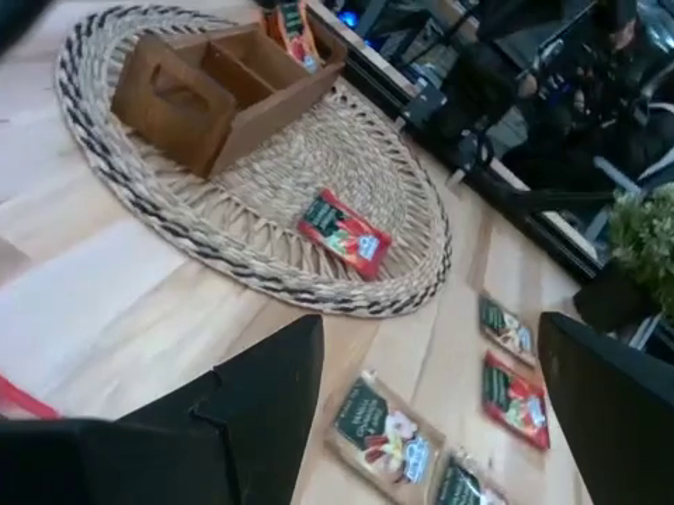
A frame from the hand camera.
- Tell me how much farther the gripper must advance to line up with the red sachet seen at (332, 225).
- 27.1cm
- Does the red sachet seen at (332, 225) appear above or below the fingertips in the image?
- Above
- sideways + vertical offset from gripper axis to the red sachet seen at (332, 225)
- Left by 6.2cm, down by 5.0cm
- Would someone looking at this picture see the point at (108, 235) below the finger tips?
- No
